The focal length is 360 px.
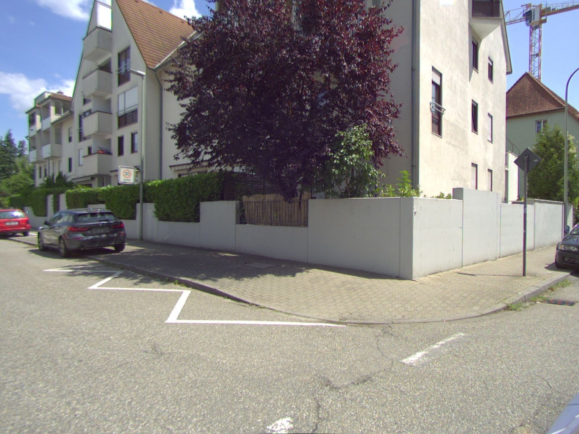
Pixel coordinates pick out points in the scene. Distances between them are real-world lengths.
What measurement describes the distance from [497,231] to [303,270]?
661cm

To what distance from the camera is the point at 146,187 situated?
15.2 metres

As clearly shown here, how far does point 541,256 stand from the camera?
37.6 feet

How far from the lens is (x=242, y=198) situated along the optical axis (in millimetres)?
11514

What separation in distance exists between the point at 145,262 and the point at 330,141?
18.6 ft

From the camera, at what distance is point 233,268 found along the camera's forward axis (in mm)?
8561

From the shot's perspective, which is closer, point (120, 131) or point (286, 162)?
point (286, 162)

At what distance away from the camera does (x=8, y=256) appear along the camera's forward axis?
38.0 feet

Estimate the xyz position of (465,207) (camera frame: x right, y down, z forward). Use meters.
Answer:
(4.59, -0.24, 9.21)

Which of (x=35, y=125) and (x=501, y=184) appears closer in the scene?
(x=501, y=184)

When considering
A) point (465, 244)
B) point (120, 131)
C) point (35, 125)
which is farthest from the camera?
point (35, 125)

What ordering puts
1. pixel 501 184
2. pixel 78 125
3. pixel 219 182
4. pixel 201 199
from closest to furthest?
1. pixel 219 182
2. pixel 201 199
3. pixel 501 184
4. pixel 78 125

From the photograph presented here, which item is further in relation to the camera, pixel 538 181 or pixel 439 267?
pixel 538 181

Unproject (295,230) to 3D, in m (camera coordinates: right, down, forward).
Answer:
(0.16, 0.34, 9.78)

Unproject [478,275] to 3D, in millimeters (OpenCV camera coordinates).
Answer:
(4218, 1260, 7893)

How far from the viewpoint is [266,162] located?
8697 millimetres

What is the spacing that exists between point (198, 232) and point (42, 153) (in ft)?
107

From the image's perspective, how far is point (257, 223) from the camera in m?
11.0

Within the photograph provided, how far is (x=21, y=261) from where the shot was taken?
10315 millimetres

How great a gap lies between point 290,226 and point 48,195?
22.3 metres

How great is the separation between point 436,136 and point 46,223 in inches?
537

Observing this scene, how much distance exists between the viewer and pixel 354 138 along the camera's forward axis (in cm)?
808

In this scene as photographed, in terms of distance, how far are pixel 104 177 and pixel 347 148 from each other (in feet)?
75.7
